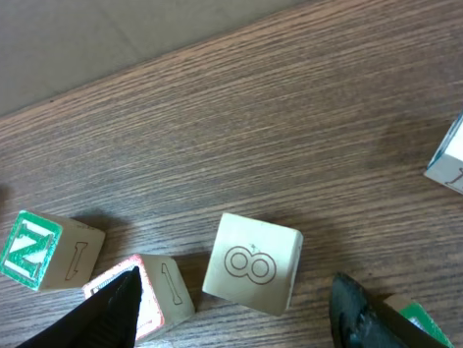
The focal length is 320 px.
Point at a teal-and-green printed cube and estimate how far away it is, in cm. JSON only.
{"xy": [47, 259], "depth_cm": 14.2}
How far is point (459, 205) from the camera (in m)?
0.131
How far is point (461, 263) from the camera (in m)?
0.124
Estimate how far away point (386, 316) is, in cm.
6.6
